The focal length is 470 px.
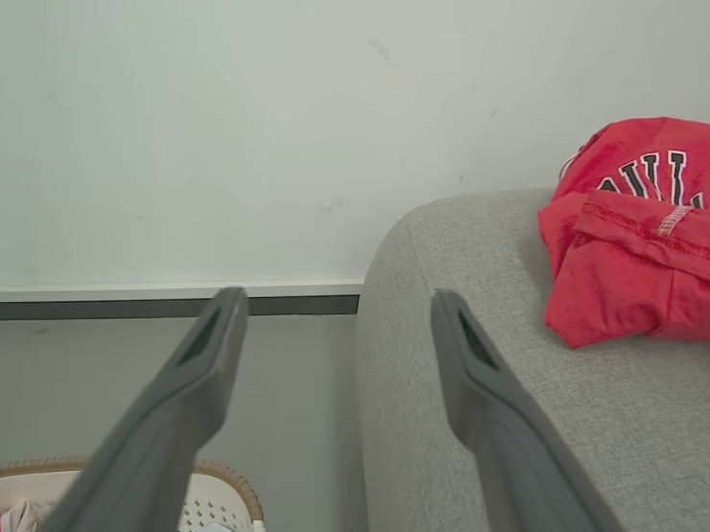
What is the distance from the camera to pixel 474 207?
1.418 ft

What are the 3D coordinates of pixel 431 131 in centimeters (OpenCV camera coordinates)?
(10.7, -19.1, 66.9)

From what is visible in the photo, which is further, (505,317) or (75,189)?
(75,189)

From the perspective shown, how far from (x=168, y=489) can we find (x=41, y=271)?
843 mm

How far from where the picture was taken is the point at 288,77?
24.23 inches

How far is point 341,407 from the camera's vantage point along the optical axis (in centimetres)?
67.6

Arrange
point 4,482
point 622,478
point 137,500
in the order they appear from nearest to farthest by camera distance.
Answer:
point 137,500 < point 622,478 < point 4,482

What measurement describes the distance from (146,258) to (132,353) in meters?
0.16

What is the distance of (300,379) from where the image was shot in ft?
2.36

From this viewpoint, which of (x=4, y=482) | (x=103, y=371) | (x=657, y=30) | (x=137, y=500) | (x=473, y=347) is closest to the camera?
(x=137, y=500)

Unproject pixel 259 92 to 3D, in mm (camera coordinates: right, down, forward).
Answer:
(-129, -232, 624)

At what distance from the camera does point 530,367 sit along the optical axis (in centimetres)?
26.8

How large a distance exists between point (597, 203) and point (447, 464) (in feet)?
0.58

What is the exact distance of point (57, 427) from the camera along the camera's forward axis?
0.63 m

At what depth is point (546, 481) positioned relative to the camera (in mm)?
63

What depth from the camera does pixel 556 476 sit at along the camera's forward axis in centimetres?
6.4

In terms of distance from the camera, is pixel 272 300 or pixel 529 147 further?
pixel 272 300

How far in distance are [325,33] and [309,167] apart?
18.0 cm

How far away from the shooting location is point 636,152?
348 mm

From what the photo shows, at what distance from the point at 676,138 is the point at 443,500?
0.999 feet

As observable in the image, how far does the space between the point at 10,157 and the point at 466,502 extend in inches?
29.21

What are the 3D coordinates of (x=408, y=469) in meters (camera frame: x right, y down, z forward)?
(0.032, 0.124, 0.281)

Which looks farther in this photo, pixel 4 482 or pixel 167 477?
pixel 4 482
